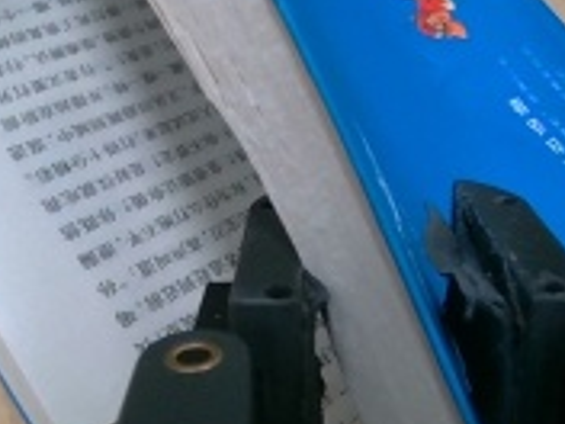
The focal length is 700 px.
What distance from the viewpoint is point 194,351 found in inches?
2.79

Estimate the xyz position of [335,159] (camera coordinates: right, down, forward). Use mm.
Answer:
(7, -7, 87)

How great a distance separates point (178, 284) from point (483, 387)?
8.6 cm

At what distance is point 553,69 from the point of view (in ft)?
0.59

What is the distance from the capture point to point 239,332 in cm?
7.6

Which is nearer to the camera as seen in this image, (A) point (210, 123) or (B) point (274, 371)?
(B) point (274, 371)

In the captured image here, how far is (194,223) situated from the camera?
0.16 meters

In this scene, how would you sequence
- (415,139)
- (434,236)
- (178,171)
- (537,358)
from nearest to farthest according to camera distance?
(537,358) < (434,236) < (415,139) < (178,171)

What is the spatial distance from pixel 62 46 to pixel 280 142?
0.340ft

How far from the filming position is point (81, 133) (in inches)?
6.42

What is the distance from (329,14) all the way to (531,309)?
4.16 inches

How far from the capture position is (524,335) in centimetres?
7.3

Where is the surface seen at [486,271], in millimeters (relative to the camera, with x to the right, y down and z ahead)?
(26, 7, 87)

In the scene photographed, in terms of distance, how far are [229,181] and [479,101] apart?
63 millimetres

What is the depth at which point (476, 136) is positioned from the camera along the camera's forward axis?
157 mm

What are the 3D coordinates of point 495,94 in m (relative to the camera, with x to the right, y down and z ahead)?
(0.052, -0.029, 0.167)

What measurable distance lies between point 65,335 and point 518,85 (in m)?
0.12

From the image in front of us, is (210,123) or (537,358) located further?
(210,123)

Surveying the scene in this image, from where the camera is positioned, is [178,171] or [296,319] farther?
[178,171]

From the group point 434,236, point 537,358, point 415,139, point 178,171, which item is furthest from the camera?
point 178,171

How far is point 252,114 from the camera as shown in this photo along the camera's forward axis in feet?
0.29

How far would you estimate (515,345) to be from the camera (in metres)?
0.07

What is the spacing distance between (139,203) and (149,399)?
100mm
